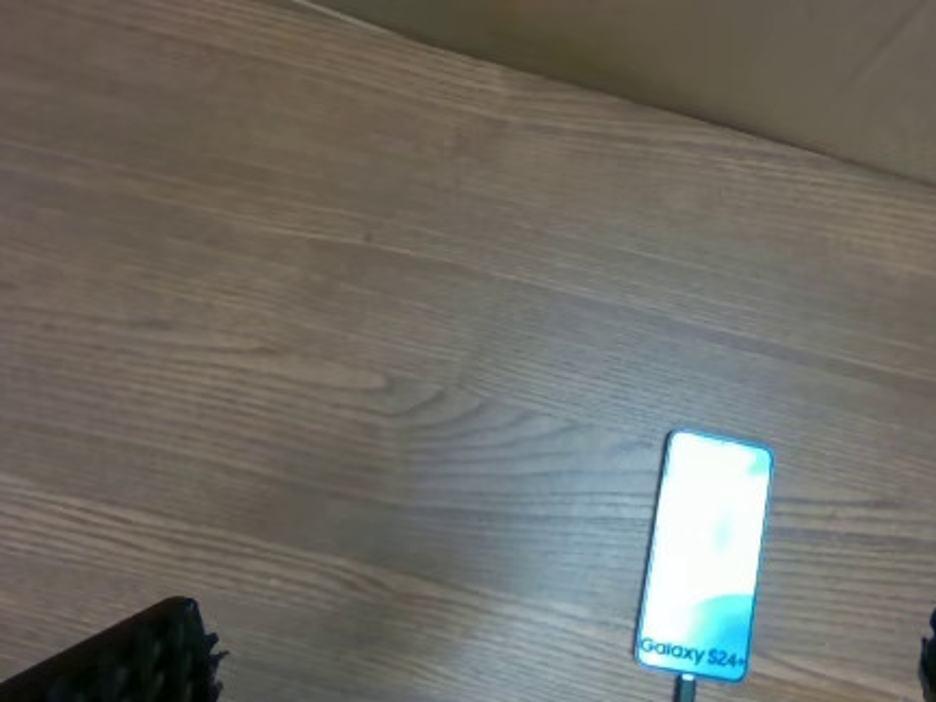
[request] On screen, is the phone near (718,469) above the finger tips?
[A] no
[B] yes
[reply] [B] yes
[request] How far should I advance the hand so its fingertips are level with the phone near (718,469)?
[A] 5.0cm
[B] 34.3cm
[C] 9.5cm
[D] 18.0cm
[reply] [B] 34.3cm
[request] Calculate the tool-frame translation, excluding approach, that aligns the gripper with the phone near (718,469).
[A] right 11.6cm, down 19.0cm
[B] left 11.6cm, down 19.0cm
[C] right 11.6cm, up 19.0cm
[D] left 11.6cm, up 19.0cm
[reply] [A] right 11.6cm, down 19.0cm
